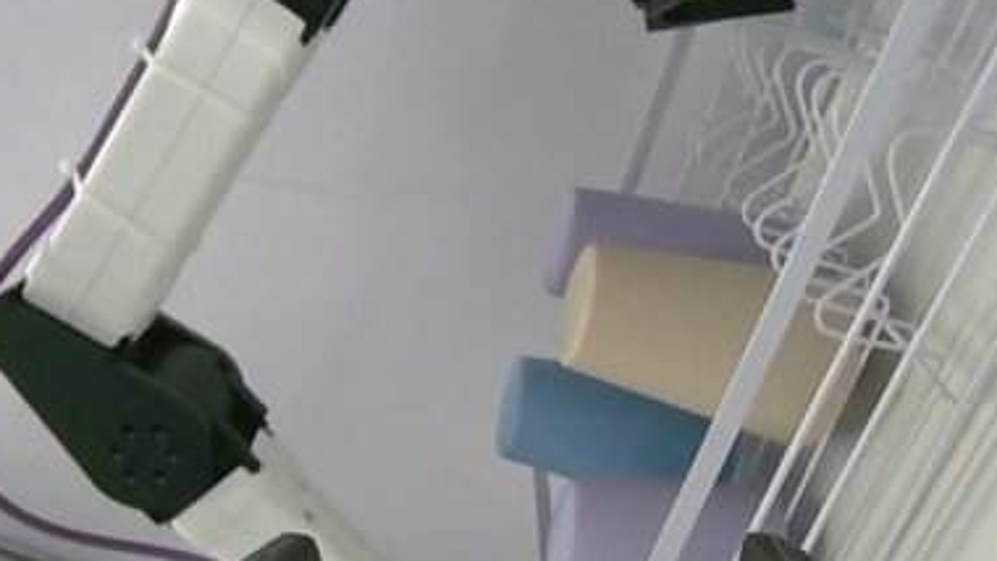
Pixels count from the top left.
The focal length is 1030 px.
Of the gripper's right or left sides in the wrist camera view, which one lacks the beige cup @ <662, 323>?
left

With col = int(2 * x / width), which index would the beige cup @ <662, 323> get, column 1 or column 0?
column 1

